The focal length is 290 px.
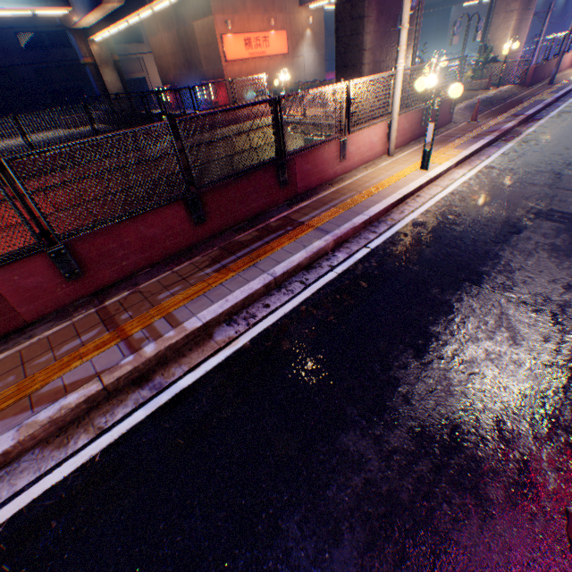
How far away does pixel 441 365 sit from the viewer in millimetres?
3379

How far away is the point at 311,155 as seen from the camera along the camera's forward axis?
281 inches

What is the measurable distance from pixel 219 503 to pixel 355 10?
41.0 feet

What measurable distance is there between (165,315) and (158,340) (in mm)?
503

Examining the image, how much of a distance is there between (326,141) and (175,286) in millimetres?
5109

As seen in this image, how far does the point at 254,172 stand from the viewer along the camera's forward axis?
6.20m

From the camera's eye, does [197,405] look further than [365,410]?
Yes

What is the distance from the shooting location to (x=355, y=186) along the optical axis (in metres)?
7.62

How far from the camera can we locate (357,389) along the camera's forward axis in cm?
326

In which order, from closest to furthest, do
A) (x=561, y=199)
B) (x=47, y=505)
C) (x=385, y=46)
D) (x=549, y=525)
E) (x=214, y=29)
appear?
1. (x=549, y=525)
2. (x=47, y=505)
3. (x=561, y=199)
4. (x=385, y=46)
5. (x=214, y=29)

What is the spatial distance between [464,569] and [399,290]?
10.4ft

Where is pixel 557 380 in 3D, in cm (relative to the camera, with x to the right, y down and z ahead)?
(292, 101, 308)

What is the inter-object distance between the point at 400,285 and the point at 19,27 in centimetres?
4812

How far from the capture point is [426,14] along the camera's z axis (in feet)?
177

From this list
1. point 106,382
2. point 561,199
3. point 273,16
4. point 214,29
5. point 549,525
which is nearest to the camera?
point 549,525

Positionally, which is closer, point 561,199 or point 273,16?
point 561,199

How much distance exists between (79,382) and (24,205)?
2.52 m

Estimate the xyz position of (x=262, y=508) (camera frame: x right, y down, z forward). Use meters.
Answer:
(-0.21, 1.93, 2.48)

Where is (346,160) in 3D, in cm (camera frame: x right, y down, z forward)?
(172, -358, 815)

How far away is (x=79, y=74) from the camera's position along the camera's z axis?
35.2 metres

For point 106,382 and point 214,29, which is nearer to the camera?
point 106,382

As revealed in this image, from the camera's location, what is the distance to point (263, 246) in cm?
564

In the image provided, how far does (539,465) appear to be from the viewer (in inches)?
98.4
